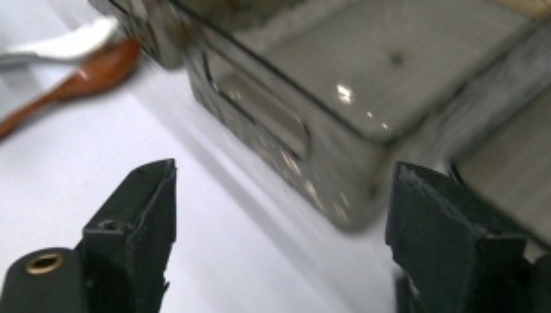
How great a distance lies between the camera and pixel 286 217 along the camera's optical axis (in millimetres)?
213

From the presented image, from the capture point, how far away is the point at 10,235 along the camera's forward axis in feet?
0.688

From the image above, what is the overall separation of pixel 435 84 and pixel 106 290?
25.6 centimetres

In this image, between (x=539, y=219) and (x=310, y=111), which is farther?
(x=539, y=219)

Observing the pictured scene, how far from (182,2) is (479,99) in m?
0.164

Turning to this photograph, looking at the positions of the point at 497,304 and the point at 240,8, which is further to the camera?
the point at 240,8

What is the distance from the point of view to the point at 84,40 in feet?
0.987

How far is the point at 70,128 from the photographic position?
0.260 m

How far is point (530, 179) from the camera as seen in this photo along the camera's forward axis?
0.223 m

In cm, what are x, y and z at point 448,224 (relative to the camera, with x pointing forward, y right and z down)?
(7.7, 3.2, 1.3)

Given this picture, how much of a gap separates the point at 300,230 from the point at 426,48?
0.175m

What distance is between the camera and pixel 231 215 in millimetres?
214

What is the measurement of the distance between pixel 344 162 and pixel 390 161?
18 mm

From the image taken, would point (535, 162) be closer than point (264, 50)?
Yes

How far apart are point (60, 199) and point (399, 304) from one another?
0.630 ft

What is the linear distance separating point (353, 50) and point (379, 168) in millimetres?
162

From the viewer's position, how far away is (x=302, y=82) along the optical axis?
279 mm

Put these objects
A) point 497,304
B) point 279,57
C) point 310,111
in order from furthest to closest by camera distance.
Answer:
point 279,57
point 310,111
point 497,304

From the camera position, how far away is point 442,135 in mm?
191

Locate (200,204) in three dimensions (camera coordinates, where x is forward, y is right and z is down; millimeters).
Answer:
(219, -42, 27)

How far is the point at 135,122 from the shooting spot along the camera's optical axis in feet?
0.855

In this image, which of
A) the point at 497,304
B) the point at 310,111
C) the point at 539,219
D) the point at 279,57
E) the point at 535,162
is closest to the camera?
the point at 497,304

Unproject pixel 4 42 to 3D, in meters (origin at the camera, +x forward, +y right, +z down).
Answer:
(0.326, -0.238, -0.100)
